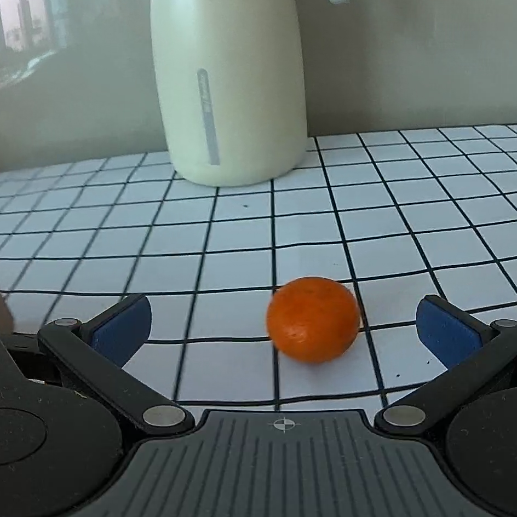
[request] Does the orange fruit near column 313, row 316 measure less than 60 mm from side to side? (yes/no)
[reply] Yes
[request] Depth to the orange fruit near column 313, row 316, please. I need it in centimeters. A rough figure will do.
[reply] 17
